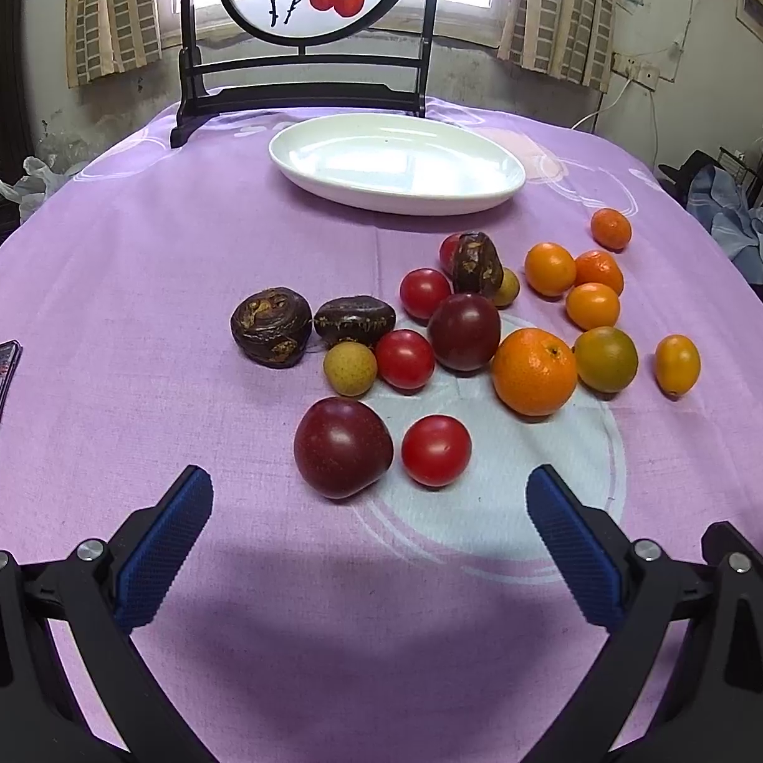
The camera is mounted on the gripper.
From this camera angle, which side of the dark red plum should you avoid searching to find the green-orange citrus: right or left? Answer in JSON. -> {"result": "left"}
To centre the green-orange citrus in a zoomed-in view, which direction should the image itself be dragged, right or left? Answer in JSON. -> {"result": "left"}
